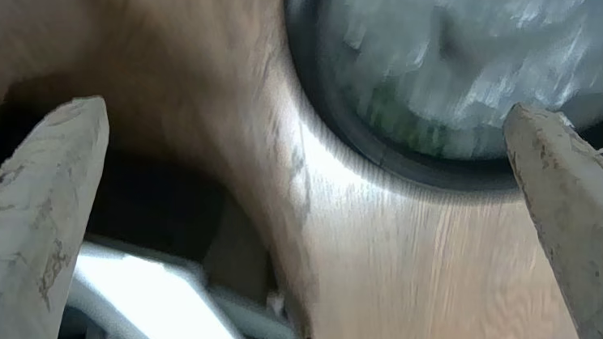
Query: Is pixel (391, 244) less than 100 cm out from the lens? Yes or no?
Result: yes
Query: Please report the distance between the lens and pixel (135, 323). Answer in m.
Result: about 0.476 m
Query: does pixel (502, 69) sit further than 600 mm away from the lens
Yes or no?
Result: no
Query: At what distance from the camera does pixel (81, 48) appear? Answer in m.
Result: about 0.571 m
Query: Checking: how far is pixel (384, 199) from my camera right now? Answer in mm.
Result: about 721 mm
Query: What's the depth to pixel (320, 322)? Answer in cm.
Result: about 87.2 cm
